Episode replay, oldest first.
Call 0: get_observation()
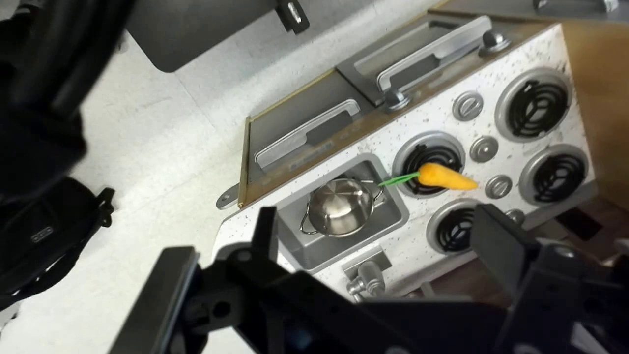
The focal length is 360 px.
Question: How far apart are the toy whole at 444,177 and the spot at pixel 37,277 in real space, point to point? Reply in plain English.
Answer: The distance is about 116.4 cm.

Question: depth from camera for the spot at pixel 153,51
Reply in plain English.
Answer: Roughly 41.2 cm from the viewpoint.

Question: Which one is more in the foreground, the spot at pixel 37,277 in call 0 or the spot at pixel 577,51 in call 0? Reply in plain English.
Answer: It's the spot at pixel 577,51 in call 0.

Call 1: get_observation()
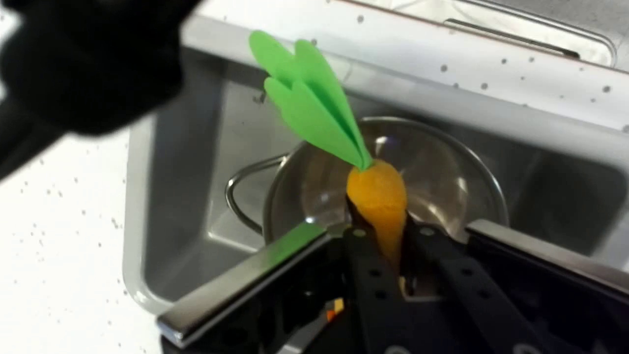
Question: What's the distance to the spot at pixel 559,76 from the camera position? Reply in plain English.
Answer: It's about 15.3 cm away.

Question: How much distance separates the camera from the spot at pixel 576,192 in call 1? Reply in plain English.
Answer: Its depth is about 18.1 cm.

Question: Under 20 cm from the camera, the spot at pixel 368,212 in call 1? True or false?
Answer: true

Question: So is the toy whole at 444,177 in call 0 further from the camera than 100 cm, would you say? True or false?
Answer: false

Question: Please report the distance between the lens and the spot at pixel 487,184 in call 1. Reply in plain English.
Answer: Maybe 17.9 cm.

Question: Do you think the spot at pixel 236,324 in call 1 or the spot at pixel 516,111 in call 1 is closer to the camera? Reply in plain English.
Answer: The spot at pixel 236,324 in call 1, it seems.

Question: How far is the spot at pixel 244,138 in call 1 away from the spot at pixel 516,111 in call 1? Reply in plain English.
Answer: 16.7 cm or so.

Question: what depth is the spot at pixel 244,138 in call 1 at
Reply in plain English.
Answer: It's about 25.3 cm away.

